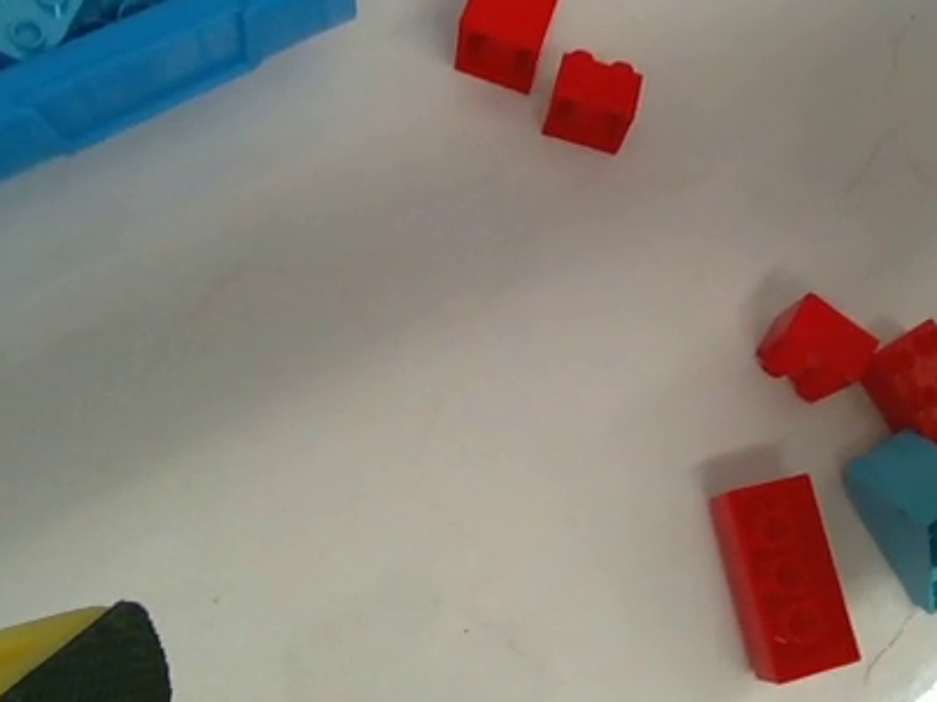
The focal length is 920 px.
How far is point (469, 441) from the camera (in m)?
0.320
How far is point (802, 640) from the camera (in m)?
0.299
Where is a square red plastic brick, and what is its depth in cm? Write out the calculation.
Position in the image: (593, 113)
Edge pixels: (583, 143), (605, 64)
Apparent size = √((605 − 583)² + (143 − 64)²) = 82 px
Physical size ≈ 3.2 cm
Depth = focal length × physical size / apparent size = 920 × 3.2 / 82 = 35.9 cm
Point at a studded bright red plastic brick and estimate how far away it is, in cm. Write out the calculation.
Position in the image: (768, 523)
Edge pixels: (756, 487), (810, 675)
Apparent size = √((810 − 756)² + (675 − 487)²) = 196 px
Physical size ≈ 6.2 cm
Depth = focal length × physical size / apparent size = 920 × 6.2 / 196 = 29.1 cm
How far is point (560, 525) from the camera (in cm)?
31.7
